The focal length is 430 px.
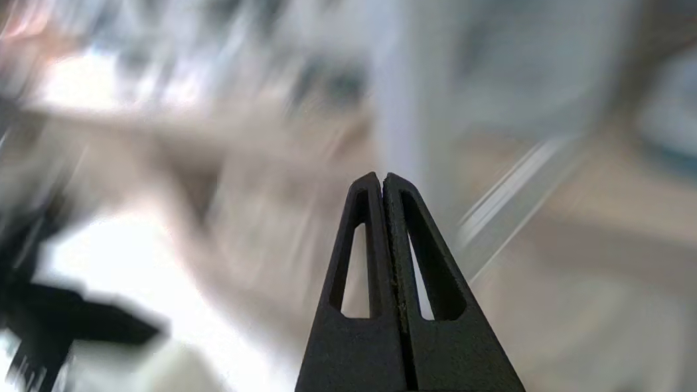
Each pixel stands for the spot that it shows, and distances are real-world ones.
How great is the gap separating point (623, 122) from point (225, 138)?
2.682 feet

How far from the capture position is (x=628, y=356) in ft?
2.520

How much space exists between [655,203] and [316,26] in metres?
0.869

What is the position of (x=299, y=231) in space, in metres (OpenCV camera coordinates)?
(-0.142, 0.103, 1.249)

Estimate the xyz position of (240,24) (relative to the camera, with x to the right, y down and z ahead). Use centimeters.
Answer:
(-31.0, -49.4, 126.2)

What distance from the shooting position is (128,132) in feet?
4.562

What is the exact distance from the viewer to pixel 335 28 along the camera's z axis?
1116mm

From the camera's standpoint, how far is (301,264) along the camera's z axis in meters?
1.265

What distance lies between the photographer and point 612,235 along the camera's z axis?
567 mm

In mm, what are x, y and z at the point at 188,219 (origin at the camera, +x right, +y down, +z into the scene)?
(-569, 82, 1539)

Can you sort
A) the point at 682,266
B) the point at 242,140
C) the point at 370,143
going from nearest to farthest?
the point at 682,266 → the point at 370,143 → the point at 242,140

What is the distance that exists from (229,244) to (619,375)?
3.719 feet

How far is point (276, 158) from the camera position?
96.3 centimetres

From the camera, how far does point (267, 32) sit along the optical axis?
1.217 metres

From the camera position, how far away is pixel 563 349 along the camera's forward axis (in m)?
0.829

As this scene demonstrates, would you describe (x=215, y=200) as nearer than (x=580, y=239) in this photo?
No

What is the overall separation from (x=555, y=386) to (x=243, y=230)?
3.239 feet

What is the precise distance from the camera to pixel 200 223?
1.579 meters

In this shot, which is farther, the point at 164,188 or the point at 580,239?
the point at 164,188

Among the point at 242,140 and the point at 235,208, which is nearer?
the point at 242,140

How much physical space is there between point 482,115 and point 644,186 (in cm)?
27.8

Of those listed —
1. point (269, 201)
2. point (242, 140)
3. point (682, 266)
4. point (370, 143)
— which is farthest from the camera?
point (269, 201)

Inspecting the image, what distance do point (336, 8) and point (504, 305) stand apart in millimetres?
799
